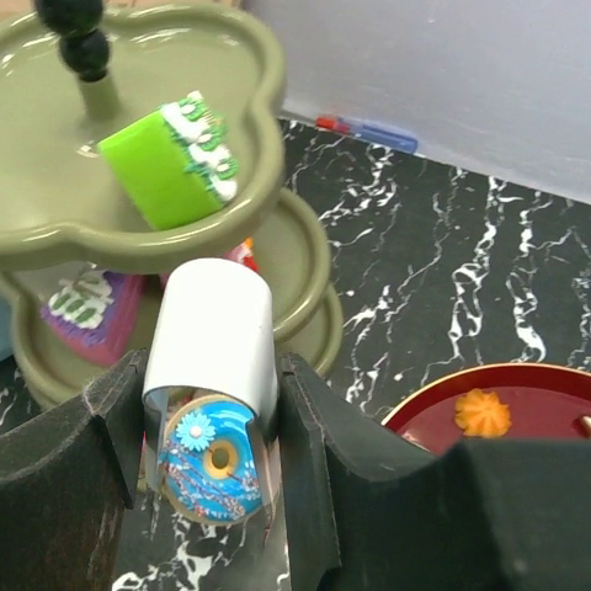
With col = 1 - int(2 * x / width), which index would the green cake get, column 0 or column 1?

column 1

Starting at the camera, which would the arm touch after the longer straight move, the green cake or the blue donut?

the green cake

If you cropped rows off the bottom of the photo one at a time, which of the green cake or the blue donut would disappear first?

the blue donut

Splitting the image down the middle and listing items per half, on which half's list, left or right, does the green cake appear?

left

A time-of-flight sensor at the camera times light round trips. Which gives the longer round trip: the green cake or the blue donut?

the green cake

